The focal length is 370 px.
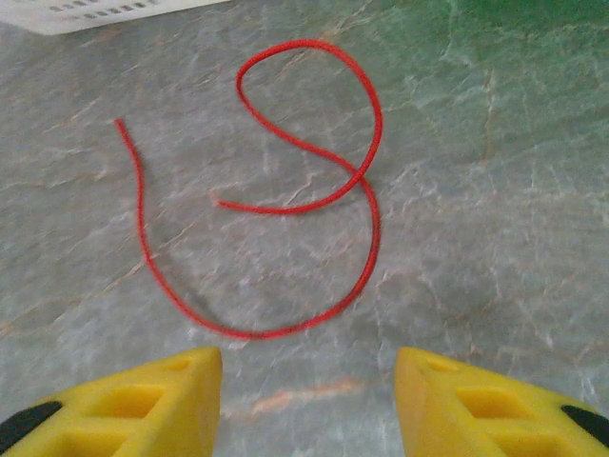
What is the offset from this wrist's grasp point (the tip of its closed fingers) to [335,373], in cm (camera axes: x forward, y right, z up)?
(6.9, 1.1, -2.9)

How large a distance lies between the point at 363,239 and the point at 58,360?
0.649ft

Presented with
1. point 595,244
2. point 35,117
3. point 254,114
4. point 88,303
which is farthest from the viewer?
point 35,117

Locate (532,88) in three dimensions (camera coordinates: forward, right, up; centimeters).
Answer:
(15.2, 9.2, 5.7)

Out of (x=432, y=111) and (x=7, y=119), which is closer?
(x=432, y=111)

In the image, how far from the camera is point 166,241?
0.207m

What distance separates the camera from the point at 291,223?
181mm

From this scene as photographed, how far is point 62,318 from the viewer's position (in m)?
0.226

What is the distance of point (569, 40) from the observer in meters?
0.150

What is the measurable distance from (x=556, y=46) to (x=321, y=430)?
0.620 feet

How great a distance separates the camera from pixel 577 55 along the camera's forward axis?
0.485ft

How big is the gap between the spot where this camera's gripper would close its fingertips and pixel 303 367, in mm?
80

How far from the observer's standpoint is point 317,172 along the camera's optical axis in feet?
0.592

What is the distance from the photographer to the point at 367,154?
0.526ft

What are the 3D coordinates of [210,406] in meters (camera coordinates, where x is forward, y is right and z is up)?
(0.085, -0.022, -0.041)

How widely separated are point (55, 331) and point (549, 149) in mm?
280

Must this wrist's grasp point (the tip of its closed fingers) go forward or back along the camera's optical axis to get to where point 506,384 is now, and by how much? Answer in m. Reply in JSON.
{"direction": "back", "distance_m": 0.022}

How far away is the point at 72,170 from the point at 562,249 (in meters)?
0.276

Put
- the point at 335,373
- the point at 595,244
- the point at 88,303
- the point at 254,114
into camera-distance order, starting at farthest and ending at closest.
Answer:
the point at 88,303, the point at 254,114, the point at 335,373, the point at 595,244

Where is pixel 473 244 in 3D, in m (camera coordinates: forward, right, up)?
(0.150, 0.067, -0.008)

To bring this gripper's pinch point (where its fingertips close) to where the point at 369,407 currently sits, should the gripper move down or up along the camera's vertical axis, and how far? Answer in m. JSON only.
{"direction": "down", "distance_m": 0.041}

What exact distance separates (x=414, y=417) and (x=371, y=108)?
13.7 cm

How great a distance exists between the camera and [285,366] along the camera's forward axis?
0.171 m

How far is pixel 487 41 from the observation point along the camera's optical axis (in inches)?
6.36

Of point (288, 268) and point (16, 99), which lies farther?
point (16, 99)

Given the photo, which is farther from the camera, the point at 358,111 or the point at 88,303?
the point at 88,303

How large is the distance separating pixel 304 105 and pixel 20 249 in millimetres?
217
